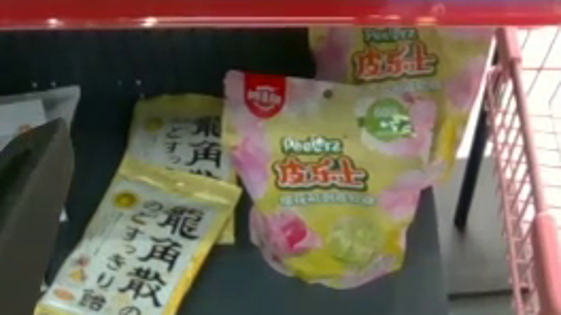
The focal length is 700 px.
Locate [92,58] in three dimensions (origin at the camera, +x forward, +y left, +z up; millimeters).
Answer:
(780, 208, 108)

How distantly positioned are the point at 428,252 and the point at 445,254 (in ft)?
1.728

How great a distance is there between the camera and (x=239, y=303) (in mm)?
656

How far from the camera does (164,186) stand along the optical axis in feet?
2.352

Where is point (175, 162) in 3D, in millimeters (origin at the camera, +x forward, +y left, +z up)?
(733, 110, -7)

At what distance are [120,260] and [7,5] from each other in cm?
38.1

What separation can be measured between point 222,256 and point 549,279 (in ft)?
1.157

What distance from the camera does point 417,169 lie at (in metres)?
0.555

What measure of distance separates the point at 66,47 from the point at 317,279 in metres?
0.375

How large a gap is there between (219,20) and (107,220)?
1.381 feet

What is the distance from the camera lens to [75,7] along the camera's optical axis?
31.4 centimetres

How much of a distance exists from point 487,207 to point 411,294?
625 millimetres

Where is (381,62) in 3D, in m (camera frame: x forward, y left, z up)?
(0.657, -0.094, 0.087)

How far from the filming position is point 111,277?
64.6 centimetres

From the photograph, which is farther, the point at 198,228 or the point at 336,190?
the point at 198,228

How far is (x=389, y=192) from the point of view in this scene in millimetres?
576

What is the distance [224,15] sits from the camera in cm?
31.3

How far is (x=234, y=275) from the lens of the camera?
675mm

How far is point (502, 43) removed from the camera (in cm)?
58.8
